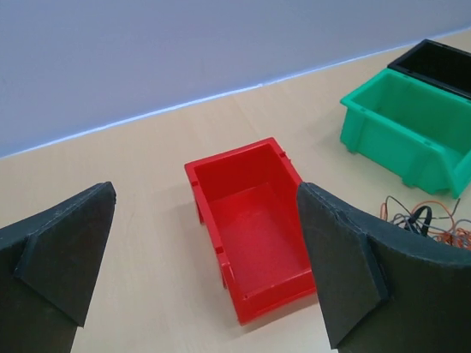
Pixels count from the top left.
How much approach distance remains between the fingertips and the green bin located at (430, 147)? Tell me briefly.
16.8 cm ahead.

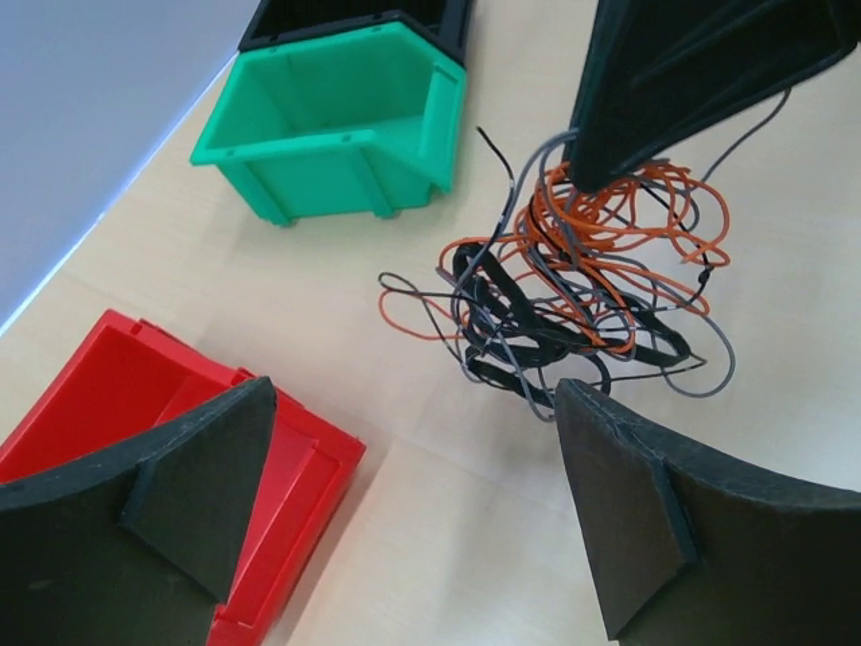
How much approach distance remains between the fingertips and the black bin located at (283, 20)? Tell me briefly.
42.7 cm ahead.

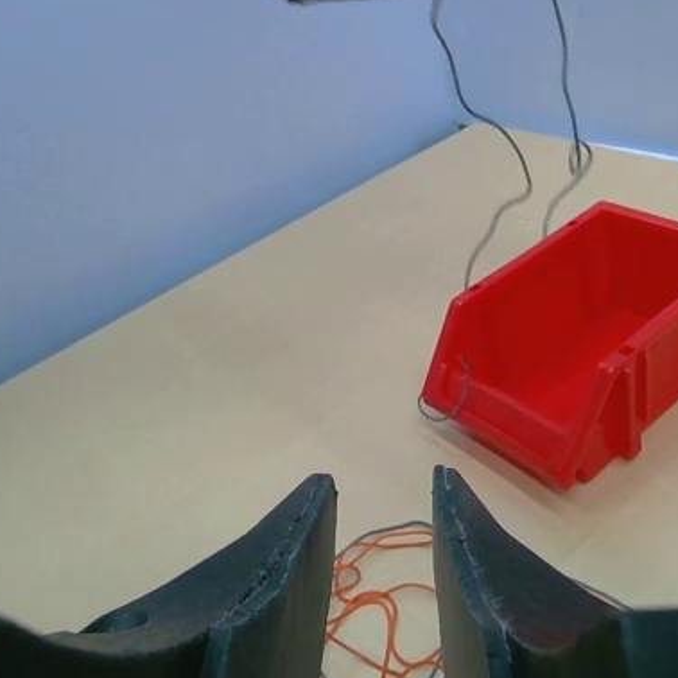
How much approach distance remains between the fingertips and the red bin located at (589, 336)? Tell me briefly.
26.9 cm ahead.

